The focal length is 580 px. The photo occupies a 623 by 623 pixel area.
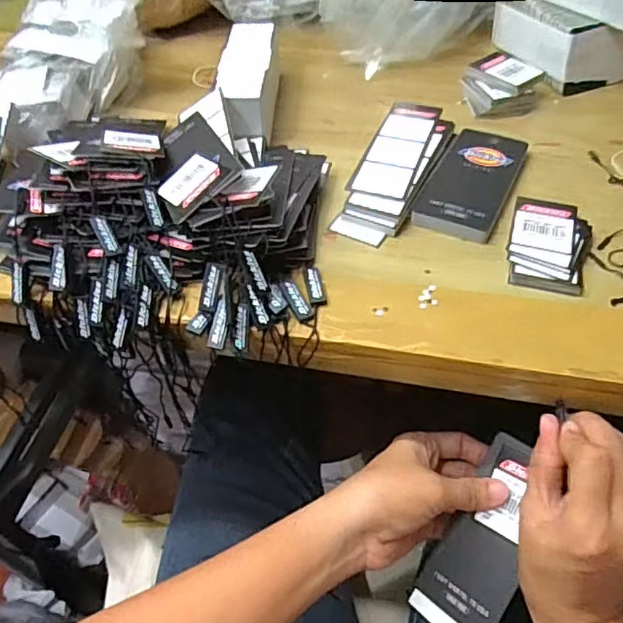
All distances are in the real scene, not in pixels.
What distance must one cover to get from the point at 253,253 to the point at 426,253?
0.11 meters

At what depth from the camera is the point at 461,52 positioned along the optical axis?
1.773 feet

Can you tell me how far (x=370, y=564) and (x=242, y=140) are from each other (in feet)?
0.94

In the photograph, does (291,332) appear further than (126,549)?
No

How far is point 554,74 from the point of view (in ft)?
1.56

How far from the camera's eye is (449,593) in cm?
34.1

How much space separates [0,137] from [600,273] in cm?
40.6

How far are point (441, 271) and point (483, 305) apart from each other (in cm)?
3.3

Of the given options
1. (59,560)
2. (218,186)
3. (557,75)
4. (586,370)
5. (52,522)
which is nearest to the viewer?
(586,370)

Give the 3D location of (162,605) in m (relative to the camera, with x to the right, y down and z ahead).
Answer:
(-0.073, 0.145, 0.284)

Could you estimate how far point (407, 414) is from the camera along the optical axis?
0.64m

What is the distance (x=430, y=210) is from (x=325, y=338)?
12.0 cm

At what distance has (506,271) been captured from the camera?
0.34 meters

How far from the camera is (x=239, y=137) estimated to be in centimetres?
41.3

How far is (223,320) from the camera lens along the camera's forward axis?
0.32 metres

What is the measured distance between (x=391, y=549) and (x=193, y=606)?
0.11 metres

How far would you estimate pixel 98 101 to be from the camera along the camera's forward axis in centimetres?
46.0

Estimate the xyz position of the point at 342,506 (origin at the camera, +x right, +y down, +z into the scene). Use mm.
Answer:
(17, 105, 312)

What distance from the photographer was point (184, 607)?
28.3 centimetres

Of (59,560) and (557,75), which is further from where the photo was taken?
(59,560)

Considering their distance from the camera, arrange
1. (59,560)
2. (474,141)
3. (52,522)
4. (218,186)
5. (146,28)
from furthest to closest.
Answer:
1. (52,522)
2. (59,560)
3. (146,28)
4. (474,141)
5. (218,186)

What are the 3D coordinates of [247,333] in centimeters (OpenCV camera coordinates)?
(-3.5, 1.2, 32.0)

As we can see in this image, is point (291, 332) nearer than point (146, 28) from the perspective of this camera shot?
Yes
